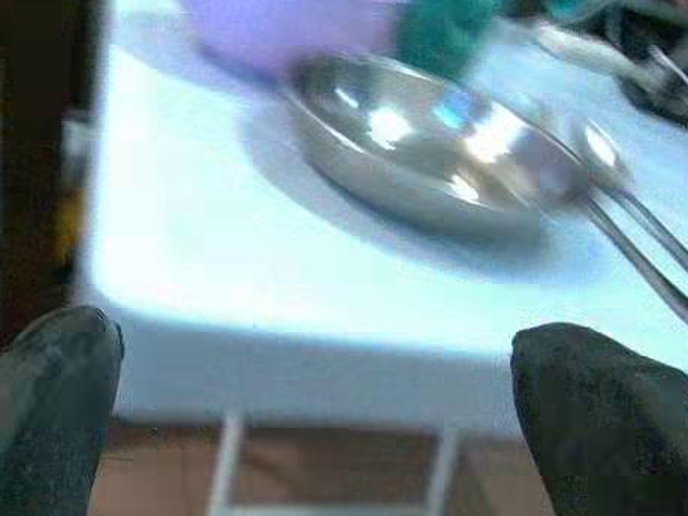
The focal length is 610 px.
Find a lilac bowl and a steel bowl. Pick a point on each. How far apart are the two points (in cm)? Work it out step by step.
Lilac bowl: pixel (268, 9), depth ≈ 32.8 cm
Steel bowl: pixel (418, 144), depth ≈ 32.5 cm
Offset in the image plane ≈ 10.9 cm
Depth offset = 32.8 - 32.5 = 0.3 cm
Distance = sqrt(offset in the image plane^2 + depth offset^2) = sqrt(10.9^2 + 0.3^2) = 10.9 cm
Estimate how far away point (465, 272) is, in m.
0.241
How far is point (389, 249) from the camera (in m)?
0.241
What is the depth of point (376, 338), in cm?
19.3
